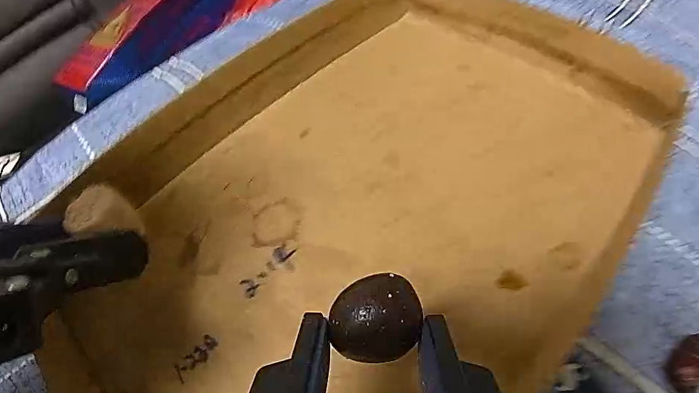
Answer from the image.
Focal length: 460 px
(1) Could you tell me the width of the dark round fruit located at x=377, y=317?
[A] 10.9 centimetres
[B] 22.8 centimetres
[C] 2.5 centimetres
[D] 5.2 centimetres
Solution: C
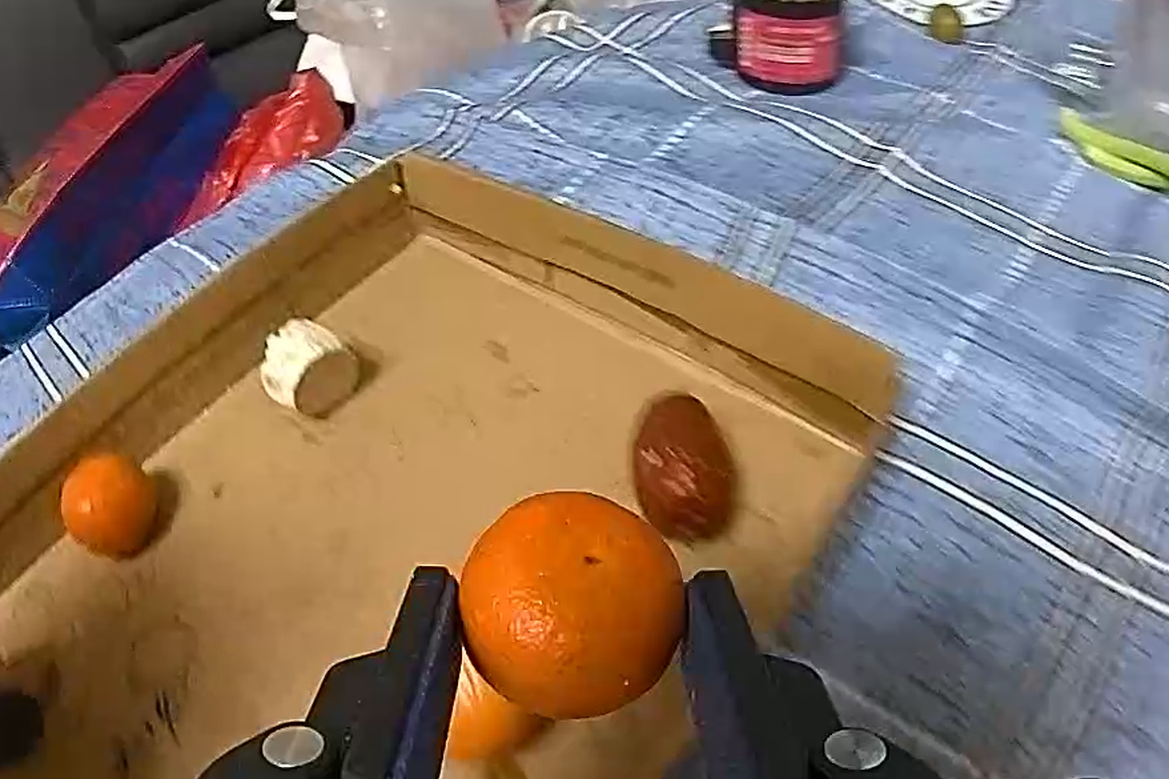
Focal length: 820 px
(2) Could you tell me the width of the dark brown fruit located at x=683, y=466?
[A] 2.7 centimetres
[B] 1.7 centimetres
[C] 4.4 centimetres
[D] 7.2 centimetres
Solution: A
